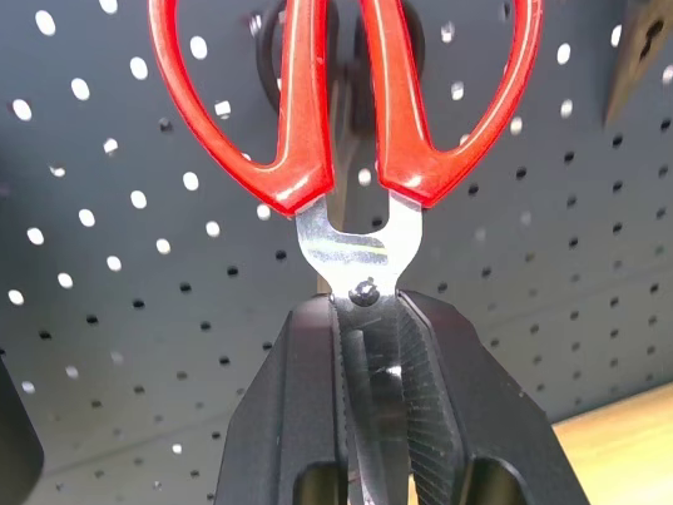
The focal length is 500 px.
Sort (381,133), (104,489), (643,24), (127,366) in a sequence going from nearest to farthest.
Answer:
(381,133)
(643,24)
(127,366)
(104,489)

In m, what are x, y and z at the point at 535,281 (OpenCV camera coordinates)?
(0.103, 0.015, 0.258)

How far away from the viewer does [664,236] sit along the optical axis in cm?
25.5

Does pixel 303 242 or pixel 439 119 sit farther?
pixel 439 119

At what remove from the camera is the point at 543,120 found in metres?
0.22

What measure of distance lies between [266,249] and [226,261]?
1.9 cm

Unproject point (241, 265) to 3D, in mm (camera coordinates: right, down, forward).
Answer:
(-44, 6, 231)

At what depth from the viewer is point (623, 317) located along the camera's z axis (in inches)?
11.00

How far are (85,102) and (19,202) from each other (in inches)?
2.10

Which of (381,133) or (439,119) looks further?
(439,119)

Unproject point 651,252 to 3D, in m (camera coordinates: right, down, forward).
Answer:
(0.164, 0.000, 0.259)

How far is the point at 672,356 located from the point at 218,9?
12.39 inches

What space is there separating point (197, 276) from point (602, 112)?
195 millimetres

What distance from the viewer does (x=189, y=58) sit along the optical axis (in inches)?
7.20

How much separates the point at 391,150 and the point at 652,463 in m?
0.28

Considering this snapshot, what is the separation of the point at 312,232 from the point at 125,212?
13.3cm

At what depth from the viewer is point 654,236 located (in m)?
0.25

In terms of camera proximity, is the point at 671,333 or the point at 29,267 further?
the point at 671,333

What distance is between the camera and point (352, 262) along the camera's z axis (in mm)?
107

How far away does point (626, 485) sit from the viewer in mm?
277

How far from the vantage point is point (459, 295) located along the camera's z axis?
25.8cm

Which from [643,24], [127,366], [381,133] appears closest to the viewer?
[381,133]

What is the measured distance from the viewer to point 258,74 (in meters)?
0.19
